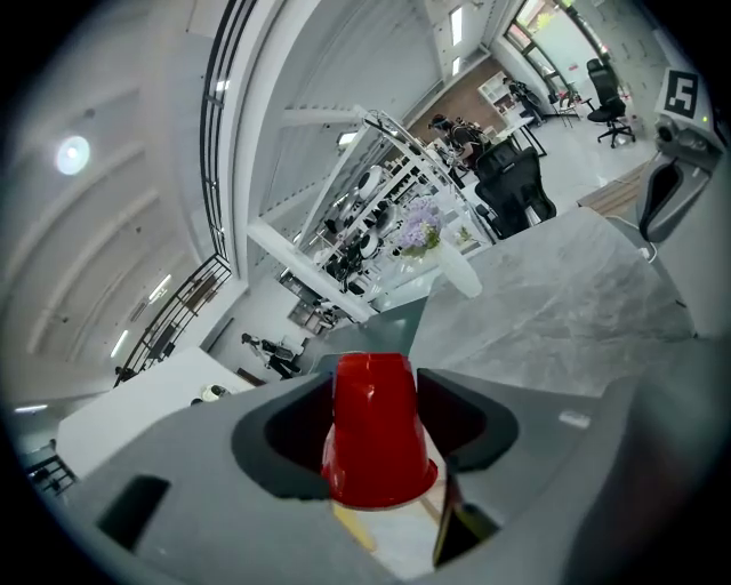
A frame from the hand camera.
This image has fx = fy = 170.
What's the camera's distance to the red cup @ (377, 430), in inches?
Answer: 2.9
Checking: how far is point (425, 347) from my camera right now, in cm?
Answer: 52.0
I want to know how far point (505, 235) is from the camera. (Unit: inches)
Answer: 46.2
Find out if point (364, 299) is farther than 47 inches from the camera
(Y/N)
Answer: Y
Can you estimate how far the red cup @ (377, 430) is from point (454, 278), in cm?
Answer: 45.5
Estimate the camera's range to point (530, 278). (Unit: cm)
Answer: 35.5
